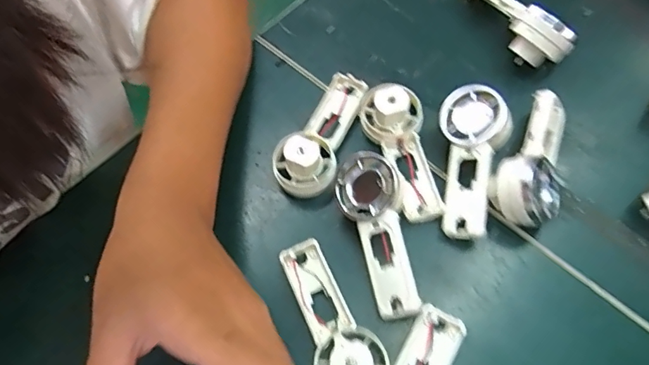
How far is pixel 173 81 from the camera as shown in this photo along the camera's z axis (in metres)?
0.309

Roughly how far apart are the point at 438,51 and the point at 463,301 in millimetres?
185

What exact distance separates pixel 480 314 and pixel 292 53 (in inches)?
8.88

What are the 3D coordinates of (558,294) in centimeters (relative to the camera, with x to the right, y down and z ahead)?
(13.5, 6.5, 28.3)

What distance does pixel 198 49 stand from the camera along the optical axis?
32.3 centimetres

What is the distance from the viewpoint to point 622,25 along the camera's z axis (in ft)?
1.227

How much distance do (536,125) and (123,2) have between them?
0.269m

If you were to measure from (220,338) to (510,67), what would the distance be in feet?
0.907

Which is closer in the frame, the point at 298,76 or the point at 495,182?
the point at 495,182

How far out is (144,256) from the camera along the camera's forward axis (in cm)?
21.7

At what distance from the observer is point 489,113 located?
0.299 meters

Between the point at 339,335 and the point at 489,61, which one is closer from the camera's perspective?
the point at 339,335

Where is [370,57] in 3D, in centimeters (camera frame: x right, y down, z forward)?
(3.4, -9.4, 36.6)

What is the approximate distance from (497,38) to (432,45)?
46mm

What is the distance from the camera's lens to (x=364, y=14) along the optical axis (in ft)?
1.258

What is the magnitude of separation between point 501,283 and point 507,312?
17mm

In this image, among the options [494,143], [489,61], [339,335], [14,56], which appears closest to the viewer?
[14,56]

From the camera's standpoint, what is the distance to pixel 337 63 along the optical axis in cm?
36.4

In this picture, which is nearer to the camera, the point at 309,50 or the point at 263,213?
the point at 263,213

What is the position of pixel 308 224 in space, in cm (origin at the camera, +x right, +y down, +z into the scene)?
(-1.1, 2.7, 31.5)

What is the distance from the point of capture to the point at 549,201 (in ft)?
0.938

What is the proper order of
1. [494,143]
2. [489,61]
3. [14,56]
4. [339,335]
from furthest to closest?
[489,61] > [494,143] > [339,335] > [14,56]

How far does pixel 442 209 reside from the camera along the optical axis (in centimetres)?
29.6
